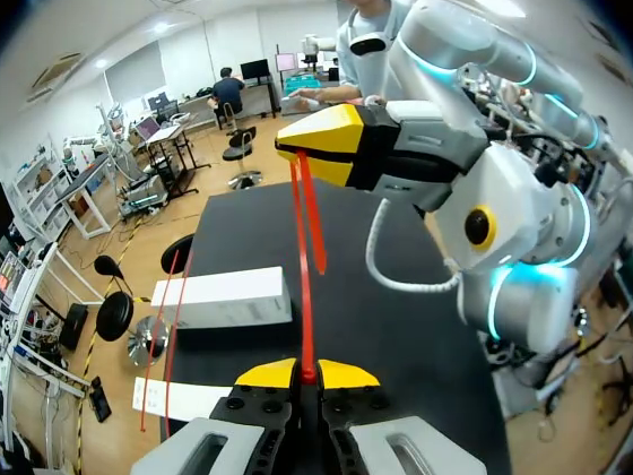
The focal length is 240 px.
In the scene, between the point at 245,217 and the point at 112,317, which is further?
the point at 112,317

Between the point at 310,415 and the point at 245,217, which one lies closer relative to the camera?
the point at 310,415

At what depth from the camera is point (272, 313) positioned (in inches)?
17.06

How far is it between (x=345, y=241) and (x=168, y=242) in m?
1.895

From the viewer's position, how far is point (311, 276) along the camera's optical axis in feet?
1.793

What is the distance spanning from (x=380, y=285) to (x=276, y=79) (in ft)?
15.063

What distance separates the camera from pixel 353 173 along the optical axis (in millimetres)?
148

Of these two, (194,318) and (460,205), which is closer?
(460,205)

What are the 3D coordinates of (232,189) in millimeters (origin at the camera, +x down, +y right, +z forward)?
(-519, -882, 2389)

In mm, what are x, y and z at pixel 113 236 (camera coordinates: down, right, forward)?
(-71, -2335, 2034)

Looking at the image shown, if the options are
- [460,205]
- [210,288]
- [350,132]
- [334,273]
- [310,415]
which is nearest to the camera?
[350,132]

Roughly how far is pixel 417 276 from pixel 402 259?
5.9 centimetres

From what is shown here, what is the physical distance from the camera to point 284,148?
13.5 cm

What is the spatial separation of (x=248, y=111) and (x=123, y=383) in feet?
15.001

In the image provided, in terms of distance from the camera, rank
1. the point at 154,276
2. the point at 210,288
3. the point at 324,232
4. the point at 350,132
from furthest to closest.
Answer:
1. the point at 154,276
2. the point at 324,232
3. the point at 210,288
4. the point at 350,132

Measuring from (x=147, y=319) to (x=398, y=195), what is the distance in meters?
1.735

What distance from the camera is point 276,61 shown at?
329.5 centimetres

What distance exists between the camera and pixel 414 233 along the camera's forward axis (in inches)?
24.60

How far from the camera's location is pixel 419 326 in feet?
1.430

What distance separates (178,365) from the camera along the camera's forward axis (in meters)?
0.393

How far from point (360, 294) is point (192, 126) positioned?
513.1cm

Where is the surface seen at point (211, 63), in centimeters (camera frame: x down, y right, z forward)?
(-352.5, -202.5, 350.6)

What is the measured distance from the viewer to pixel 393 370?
0.377 meters
